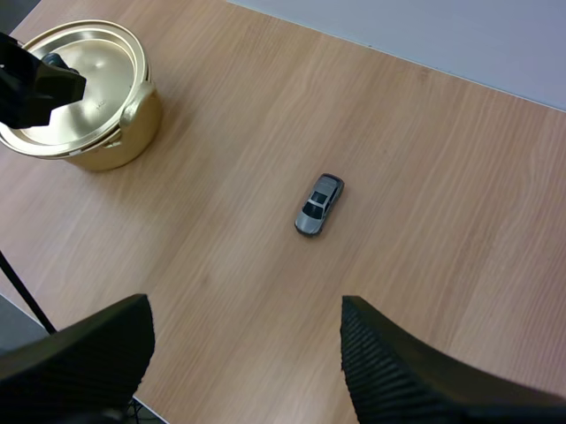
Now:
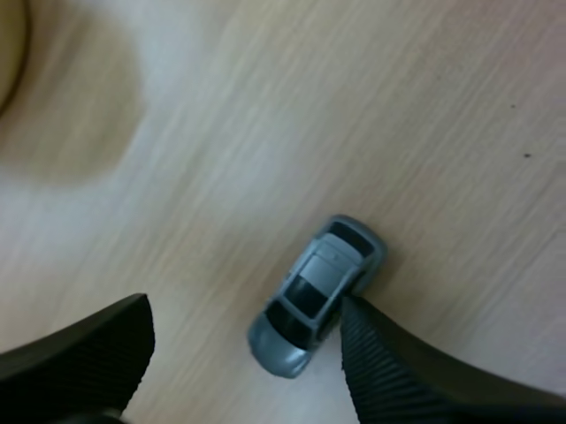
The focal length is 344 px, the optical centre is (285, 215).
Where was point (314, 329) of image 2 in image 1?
[323, 209]
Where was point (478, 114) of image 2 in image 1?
[366, 143]
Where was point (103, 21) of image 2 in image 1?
[210, 115]
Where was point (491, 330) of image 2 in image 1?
[382, 209]
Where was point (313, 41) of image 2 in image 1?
[307, 122]
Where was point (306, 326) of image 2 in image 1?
[320, 207]
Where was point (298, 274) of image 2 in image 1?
[315, 191]
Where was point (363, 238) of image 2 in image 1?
[335, 178]
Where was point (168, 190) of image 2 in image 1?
[248, 178]
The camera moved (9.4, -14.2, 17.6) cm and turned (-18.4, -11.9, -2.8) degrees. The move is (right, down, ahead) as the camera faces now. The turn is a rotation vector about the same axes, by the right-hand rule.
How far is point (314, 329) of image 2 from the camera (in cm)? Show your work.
In image 1: (323, 209)
Lens distortion: small
Without the rotation = (323, 209) rotated by (18.4, 11.9, 2.8) degrees = (407, 94)
Parallax in y = 94 − 329 = -235 px
Pixels from centre = 94 − 215 = -121 px
Depth = (focal length × move down − pixels from centre × move ahead) ÷ parallax = (344 × (-14.2) − (-121) × 17.6) ÷ (-235) = (-4884.8 − (-2129.6)) ÷ (-235) = -2755.2 ÷ (-235) = 11.7 cm
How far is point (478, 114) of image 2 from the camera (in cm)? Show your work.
In image 1: (366, 143)
Lens distortion: small
Without the rotation = (366, 143) rotated by (18.4, 11.9, 2.8) degrees = (472, 9)
Parallax in y = 9 − 114 = -105 px
Pixels from centre = 9 − 215 = -206 px
Depth = (focal length × move down − pixels from centre × move ahead) ÷ parallax = (344 × (-14.2) − (-206) × 17.6) ÷ (-105) = (-4884.8 − (-3625.6)) ÷ (-105) = -1259.2 ÷ (-105) = 12.0 cm
